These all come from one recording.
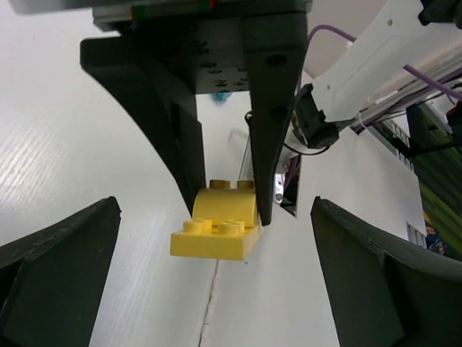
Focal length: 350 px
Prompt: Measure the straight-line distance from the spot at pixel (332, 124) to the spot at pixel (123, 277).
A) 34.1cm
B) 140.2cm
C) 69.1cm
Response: A

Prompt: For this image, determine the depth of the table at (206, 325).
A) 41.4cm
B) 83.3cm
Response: A

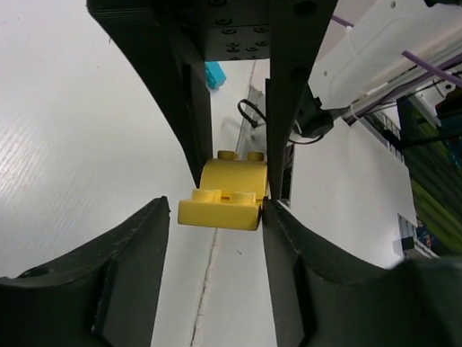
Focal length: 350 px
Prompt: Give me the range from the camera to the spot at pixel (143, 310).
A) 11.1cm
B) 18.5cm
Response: A

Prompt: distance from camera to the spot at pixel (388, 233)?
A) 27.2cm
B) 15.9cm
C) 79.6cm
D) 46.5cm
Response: C

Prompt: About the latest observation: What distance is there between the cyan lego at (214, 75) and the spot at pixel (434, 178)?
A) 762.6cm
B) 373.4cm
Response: B

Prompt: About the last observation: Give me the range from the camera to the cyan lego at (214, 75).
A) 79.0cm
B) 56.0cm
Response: B

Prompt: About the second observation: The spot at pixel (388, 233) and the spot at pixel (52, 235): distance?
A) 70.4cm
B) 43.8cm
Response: A

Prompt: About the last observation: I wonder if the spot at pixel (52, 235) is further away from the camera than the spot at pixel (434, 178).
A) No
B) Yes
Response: A

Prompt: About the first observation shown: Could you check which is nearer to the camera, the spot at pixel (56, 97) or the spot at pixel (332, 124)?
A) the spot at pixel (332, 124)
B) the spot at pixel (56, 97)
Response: B

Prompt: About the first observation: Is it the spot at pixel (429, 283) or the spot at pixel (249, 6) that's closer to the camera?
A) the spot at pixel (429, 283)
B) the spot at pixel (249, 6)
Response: A

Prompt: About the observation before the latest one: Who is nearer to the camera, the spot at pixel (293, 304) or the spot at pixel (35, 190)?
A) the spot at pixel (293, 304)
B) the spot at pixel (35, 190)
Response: B

